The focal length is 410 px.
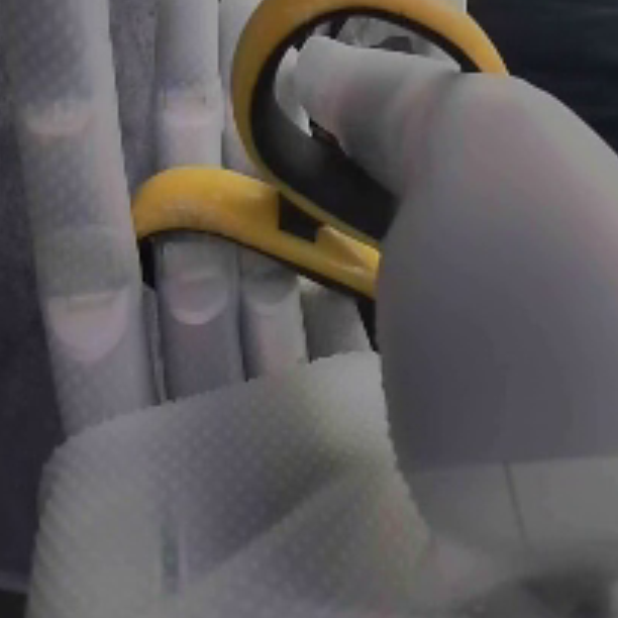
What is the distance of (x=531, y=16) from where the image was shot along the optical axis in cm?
111.9

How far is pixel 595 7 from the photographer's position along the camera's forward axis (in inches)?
43.05

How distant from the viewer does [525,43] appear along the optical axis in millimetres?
1079

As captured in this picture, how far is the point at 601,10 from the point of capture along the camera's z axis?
108.5 cm

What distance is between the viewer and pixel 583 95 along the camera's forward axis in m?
0.98

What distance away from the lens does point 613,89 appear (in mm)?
963

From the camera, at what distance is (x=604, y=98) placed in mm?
960
